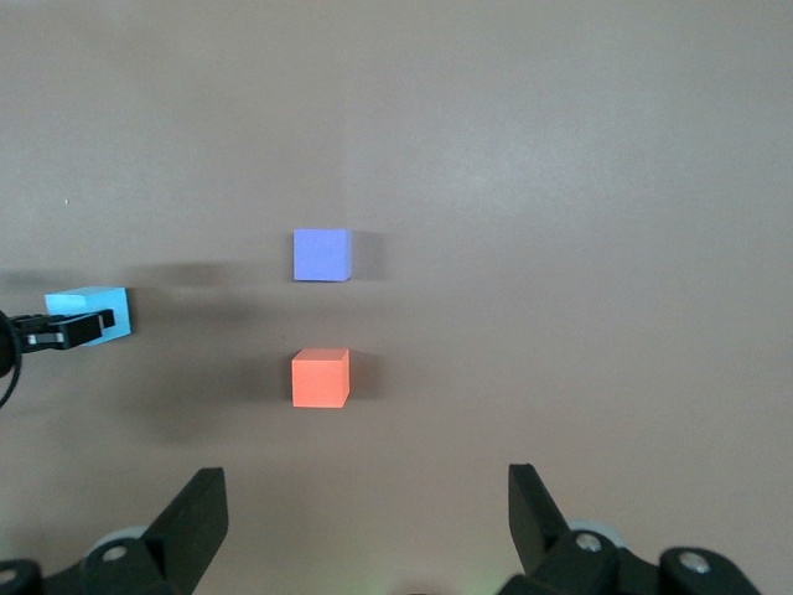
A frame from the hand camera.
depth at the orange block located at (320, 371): 58 cm
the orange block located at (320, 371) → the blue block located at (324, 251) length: 15 cm
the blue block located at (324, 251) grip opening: 7 cm
